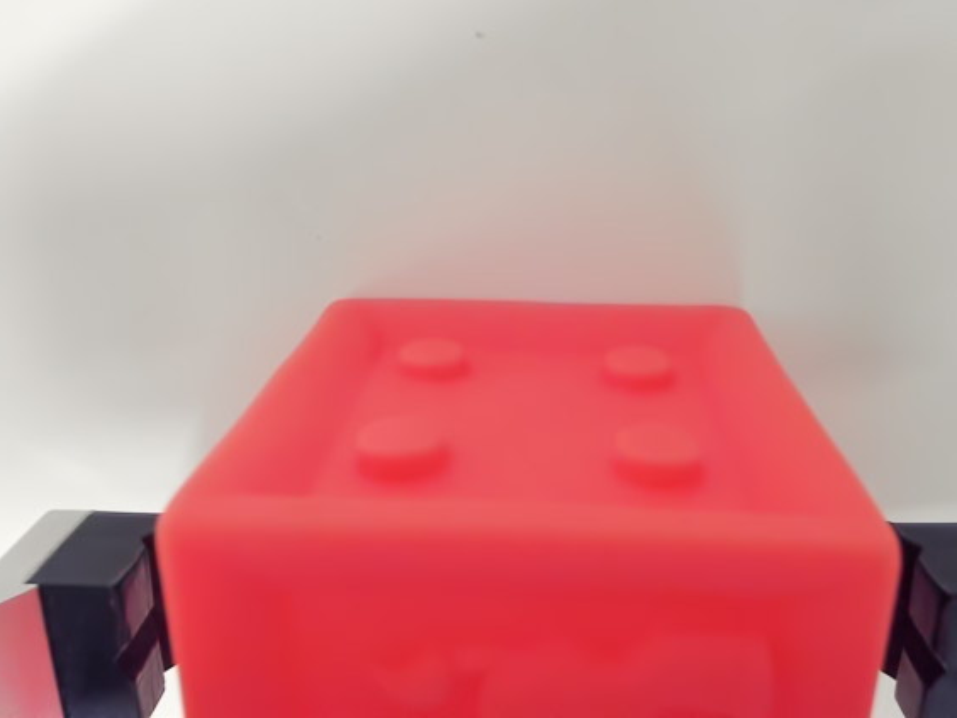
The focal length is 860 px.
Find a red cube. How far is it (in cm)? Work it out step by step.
Pixel: (489, 510)
Edges: (168, 509), (874, 509)
Size in the image = 874 - 168 = 706 px
Real size ≈ 5.6 cm
Depth = focal length × real size / size in the image = 860 × 5.6 / 706 = 6.8 cm
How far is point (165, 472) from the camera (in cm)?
11.8
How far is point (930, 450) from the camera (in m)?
0.12
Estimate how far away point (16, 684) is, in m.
0.08
